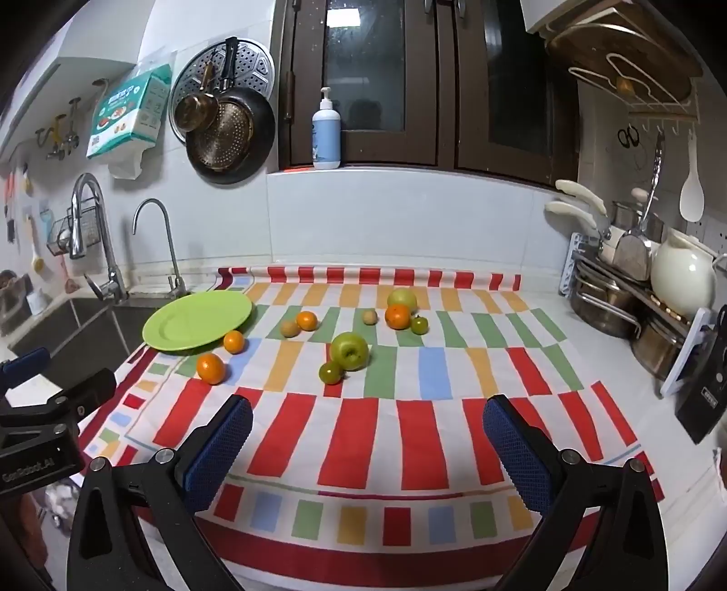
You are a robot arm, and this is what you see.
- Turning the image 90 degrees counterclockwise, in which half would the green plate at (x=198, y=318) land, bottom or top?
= bottom
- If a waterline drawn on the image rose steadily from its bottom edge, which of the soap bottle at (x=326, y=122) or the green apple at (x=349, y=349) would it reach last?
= the soap bottle
